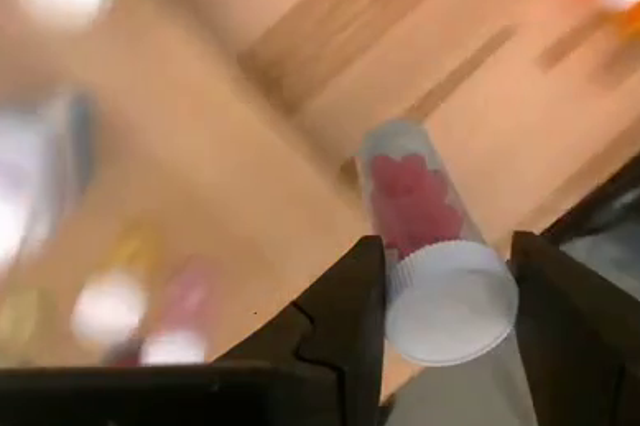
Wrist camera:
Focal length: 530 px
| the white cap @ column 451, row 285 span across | 0.023 m. |
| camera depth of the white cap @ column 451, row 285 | 0.094 m. |
